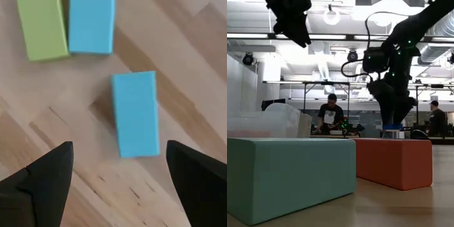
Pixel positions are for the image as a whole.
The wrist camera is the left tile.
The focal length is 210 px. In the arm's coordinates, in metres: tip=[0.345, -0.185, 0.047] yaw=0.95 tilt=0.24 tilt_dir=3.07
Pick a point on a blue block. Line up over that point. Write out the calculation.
Blue block: at (135, 113)
Where the gripper would land: (124, 131)
Offset right in the picture ≈ 0.008 m
Offset up in the picture ≈ 0.013 m
Picture right, in the arm's axes = (cos(yaw), sin(yaw)) = (cos(0.95), sin(0.95)) = (0.582, 0.813)
Picture up, in the arm's axes = (-sin(yaw), cos(yaw)) = (-0.813, 0.582)
Move = offset right × picture right + offset up × picture up = 0.008 × (0.582, 0.813) + 0.013 × (-0.813, 0.582) = (-0.006, 0.014) m
Target = tip + move = (0.345, -0.185) + (-0.006, 0.014) = (0.339, -0.171) m
Distance to move = √((-0.006)² + 0.014²) = 0.015 m
Lined up to begin with (within 0.02 m)? 0.015 < 0.02, so yes
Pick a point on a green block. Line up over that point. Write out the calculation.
Green block: at (43, 28)
Where the gripper would land: (124, 131)
Offset right in the picture ≈ -0.056 m
Offset up in the picture ≈ 0.072 m
Picture right, in the arm's axes = (cos(yaw), sin(yaw)) = (cos(0.95), sin(0.95)) = (0.582, 0.813)
Picture up, in the arm's axes = (-sin(yaw), cos(yaw)) = (-0.813, 0.582)
Move = offset right × picture right + offset up × picture up = -0.056 × (0.582, 0.813) + 0.072 × (-0.813, 0.582) = (-0.091, -0.004) m
Target = tip + move = (0.345, -0.185) + (-0.091, -0.004) = (0.254, -0.189) m
Distance to move = √((-0.091)² + (-0.004)²) = 0.091 m
Lined up to begin with (within 0.02 m)? 0.091 ≥ 0.02, so no
